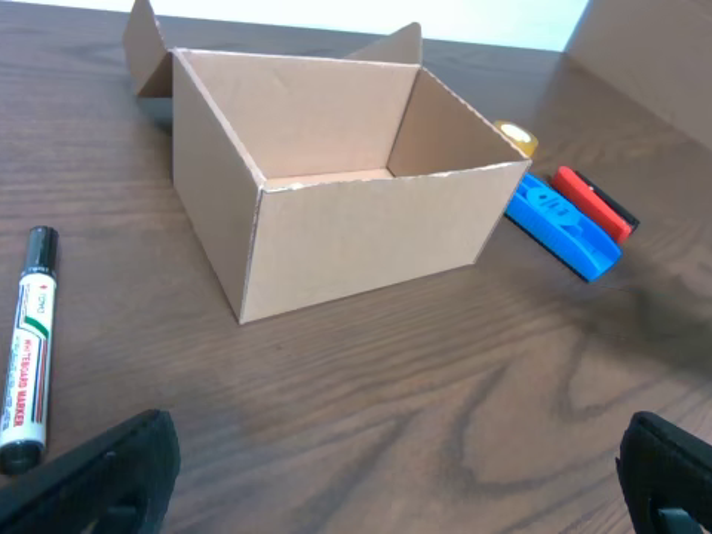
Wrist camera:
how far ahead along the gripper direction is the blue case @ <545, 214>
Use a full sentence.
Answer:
The remaining forward travel before the fingers are even with the blue case @ <545, 214> is 33.7 cm.
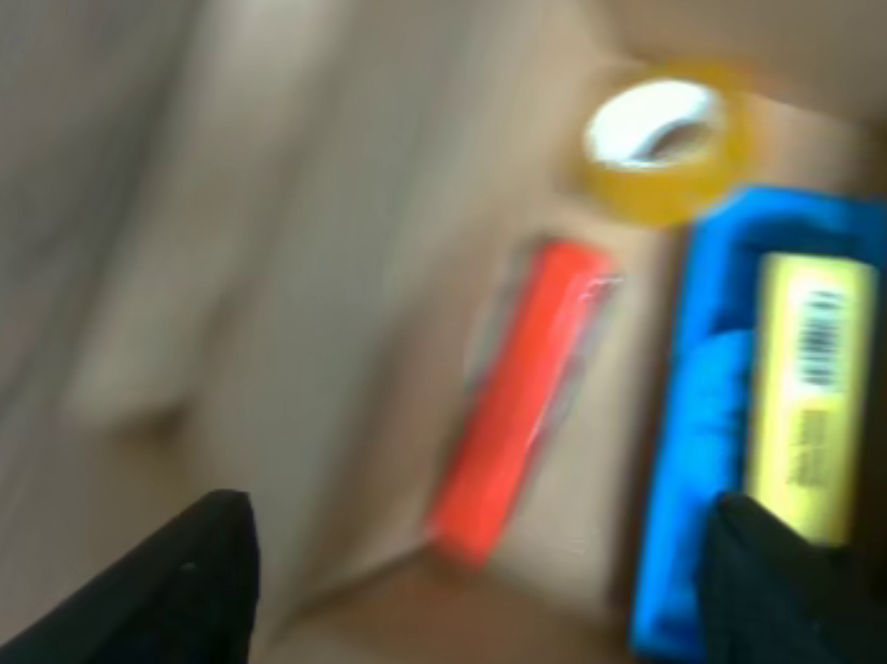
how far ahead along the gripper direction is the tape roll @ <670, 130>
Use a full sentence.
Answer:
The remaining forward travel before the fingers are even with the tape roll @ <670, 130> is 17.3 cm.
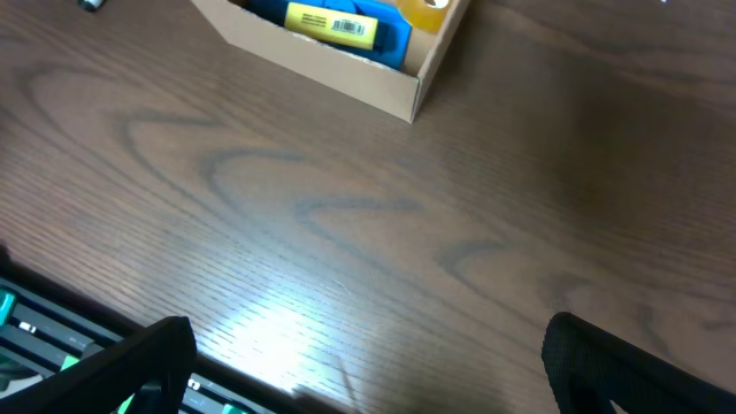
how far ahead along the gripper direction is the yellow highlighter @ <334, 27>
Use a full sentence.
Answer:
The remaining forward travel before the fingers are even with the yellow highlighter @ <334, 27> is 26.5 cm.
